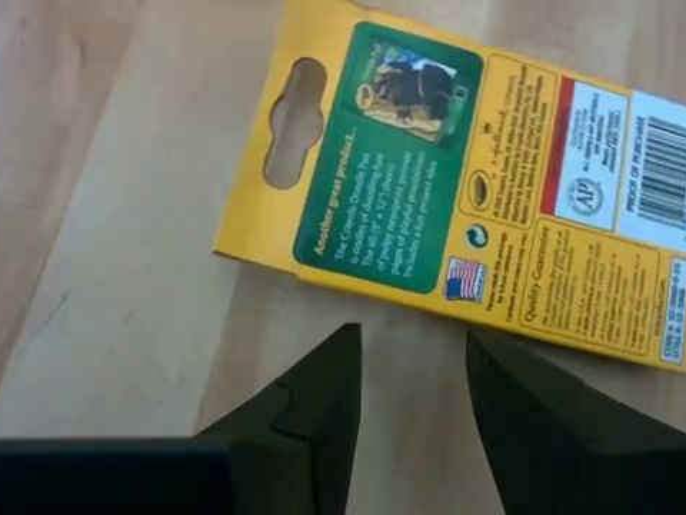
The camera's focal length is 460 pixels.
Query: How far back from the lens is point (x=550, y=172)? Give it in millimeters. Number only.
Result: 110
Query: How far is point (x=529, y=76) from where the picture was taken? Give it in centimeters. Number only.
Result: 11.4
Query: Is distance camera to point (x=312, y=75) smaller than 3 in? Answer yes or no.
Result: no
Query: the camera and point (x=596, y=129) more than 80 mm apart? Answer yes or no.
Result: yes
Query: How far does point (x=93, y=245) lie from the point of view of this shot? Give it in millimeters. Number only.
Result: 114
